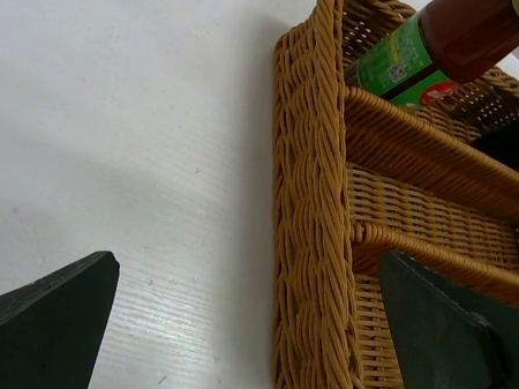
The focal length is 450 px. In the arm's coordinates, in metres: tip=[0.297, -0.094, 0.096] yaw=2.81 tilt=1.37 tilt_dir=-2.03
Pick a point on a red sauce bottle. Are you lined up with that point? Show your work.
Red sauce bottle: pixel (474, 23)
Spot straight below the gripper: (150, 313)
Offset right in the image ≈ 0.116 m
Offset up in the image ≈ 0.145 m
Image right, in the arm's axes = (cos(yaw), sin(yaw)) = (cos(2.81), sin(2.81)) = (-0.946, 0.326)
Image up, in the arm's axes = (-sin(yaw), cos(yaw)) = (-0.326, -0.946)
Move = offset right × image right + offset up × image up = 0.116 × (-0.946, 0.326) + 0.145 × (-0.326, -0.946) = (-0.157, -0.099) m
New position = tip + move = (0.297, -0.094) + (-0.157, -0.099) = (0.140, -0.193) m
Distance to move = √((-0.157)² + (-0.099)²) = 0.186 m
Lined up (within 0.02 m)? 0.186 ≥ 0.02, so no
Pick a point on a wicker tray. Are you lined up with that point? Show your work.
Wicker tray: pixel (375, 177)
Spot straight below the gripper: (150, 313)
Offset right in the image ≈ 0.150 m
Offset up in the image ≈ 0.114 m
Image right, in the arm's axes = (cos(yaw), sin(yaw)) = (cos(2.81), sin(2.81)) = (-0.946, 0.326)
Image up, in the arm's axes = (-sin(yaw), cos(yaw)) = (-0.326, -0.946)
Move = offset right × image right + offset up × image up = 0.150 × (-0.946, 0.326) + 0.114 × (-0.326, -0.946) = (-0.179, -0.059) m
New position = tip + move = (0.297, -0.094) + (-0.179, -0.059) = (0.118, -0.153) m
Distance to move = √((-0.179)² + (-0.059)²) = 0.188 m
Lined up (within 0.02 m)? 0.188 ≥ 0.02, so no
